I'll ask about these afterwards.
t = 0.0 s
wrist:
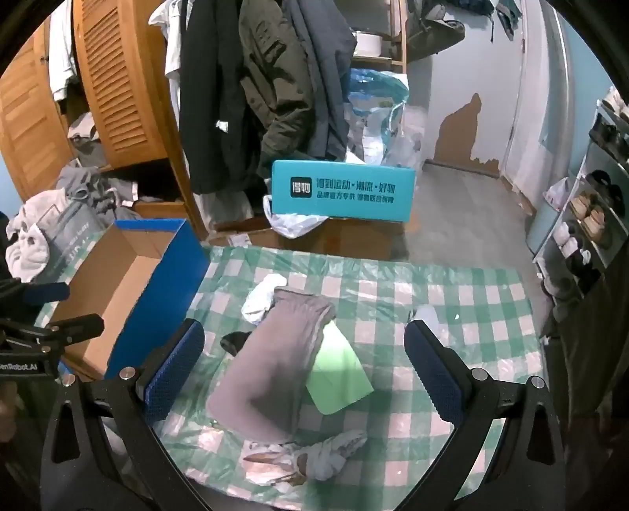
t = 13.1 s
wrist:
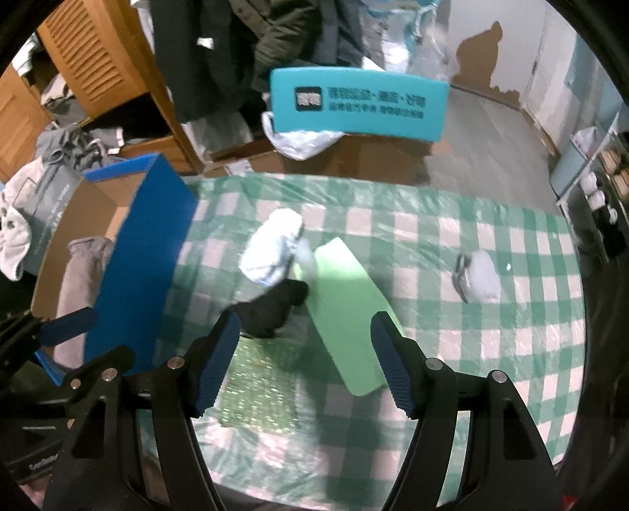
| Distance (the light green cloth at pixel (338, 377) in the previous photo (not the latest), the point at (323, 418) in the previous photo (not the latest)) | 0.06 metres |
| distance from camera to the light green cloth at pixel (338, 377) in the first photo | 0.30 metres |
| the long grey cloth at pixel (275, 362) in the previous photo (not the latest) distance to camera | 0.26 metres |
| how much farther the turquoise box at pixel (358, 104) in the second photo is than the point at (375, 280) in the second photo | 0.12 metres |
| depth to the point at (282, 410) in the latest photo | 0.21 metres |
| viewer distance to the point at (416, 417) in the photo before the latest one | 0.24 metres |
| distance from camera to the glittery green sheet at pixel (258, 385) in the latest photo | 0.23 metres |
